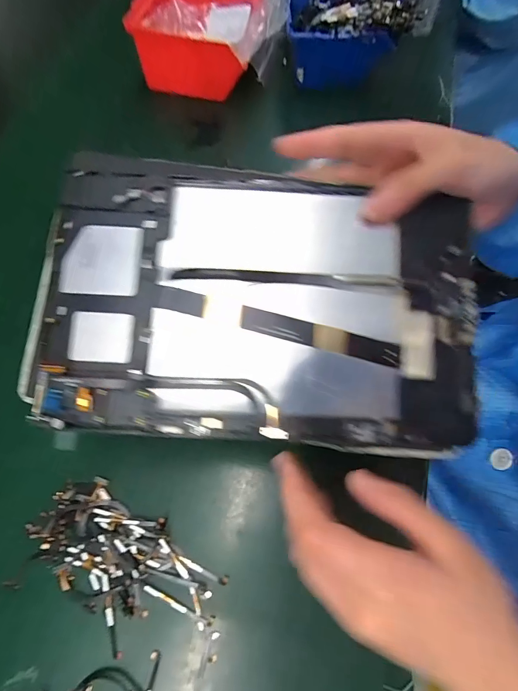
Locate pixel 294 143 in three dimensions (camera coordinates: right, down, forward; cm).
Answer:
(2.2, -12.1, 22.3)

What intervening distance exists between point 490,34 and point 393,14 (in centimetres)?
24.2

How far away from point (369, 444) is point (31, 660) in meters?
0.26

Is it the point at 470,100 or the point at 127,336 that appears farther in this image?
the point at 470,100

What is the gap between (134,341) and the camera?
20.3 centimetres

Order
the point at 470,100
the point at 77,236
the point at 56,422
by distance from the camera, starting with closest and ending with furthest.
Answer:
the point at 56,422 < the point at 77,236 < the point at 470,100

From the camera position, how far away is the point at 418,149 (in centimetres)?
21.6

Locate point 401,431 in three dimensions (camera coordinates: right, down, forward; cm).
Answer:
(7.9, 4.8, 19.2)

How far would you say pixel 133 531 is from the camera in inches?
9.97

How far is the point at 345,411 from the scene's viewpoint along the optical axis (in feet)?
0.65

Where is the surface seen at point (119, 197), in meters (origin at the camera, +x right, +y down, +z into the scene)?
(-0.083, -0.086, 0.219)

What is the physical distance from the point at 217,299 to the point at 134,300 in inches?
1.86

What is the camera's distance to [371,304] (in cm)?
20.9

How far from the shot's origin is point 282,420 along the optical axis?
195 millimetres

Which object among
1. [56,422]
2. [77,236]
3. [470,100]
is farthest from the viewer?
[470,100]

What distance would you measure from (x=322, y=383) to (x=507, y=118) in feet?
2.58

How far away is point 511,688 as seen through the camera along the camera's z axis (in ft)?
0.50

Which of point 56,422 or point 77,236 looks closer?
point 56,422

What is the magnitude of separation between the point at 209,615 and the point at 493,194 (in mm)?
321

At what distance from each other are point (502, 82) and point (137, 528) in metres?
0.84

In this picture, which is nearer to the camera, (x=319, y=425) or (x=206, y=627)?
(x=319, y=425)

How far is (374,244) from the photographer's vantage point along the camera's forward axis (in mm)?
231

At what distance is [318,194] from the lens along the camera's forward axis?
0.730 ft
